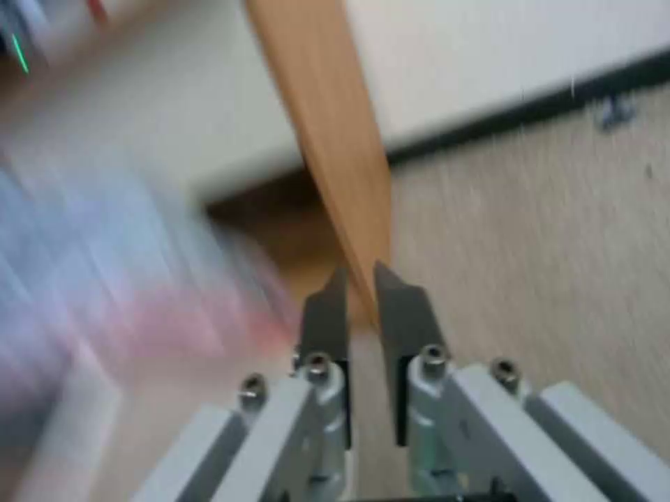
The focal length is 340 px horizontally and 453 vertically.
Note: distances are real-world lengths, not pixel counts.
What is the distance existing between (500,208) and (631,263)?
0.667ft

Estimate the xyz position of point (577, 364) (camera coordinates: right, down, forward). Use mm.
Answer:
(318, 113, 443)

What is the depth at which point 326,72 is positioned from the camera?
0.469 m

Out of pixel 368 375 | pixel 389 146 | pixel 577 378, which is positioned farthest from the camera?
pixel 389 146

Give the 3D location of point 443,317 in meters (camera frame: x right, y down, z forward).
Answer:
(0.178, 0.084, 0.563)

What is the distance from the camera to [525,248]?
0.566 metres

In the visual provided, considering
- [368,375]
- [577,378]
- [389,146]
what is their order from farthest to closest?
[389,146]
[368,375]
[577,378]

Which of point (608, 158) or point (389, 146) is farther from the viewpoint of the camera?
point (389, 146)

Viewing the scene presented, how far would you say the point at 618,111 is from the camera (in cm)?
64.1

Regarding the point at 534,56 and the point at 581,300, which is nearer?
the point at 581,300

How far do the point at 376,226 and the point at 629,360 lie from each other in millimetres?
363

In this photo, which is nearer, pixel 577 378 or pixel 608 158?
pixel 577 378

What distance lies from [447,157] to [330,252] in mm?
326

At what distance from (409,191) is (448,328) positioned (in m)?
0.295

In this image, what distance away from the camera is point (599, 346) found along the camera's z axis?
44.3 cm

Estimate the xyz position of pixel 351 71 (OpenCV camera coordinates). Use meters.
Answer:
(0.027, -0.234, 0.594)

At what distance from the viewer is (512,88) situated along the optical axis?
25.61 inches

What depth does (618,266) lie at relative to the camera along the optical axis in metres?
0.488

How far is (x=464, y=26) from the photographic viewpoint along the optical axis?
597 mm

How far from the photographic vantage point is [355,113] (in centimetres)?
57.9

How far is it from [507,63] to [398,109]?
206mm

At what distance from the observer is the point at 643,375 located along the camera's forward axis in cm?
40.8

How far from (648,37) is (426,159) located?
0.400 metres
